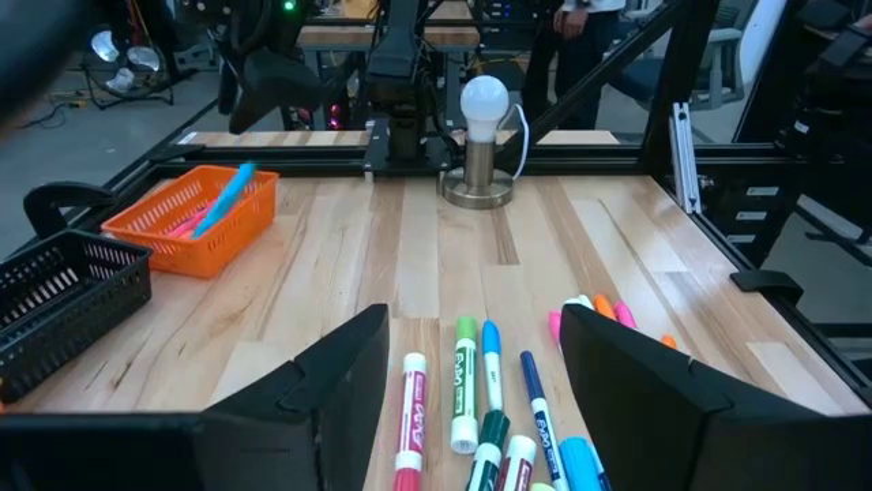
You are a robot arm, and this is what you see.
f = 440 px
(1) I need to know whether the blue marker at (527, 363) is less than 54cm from the hand's fingertips.
A. No
B. Yes
Solution: B. Yes
(2) I need to know whether the light green marker at (465, 423) is less than 11cm from the hand's fingertips.
A. Yes
B. No
Solution: B. No
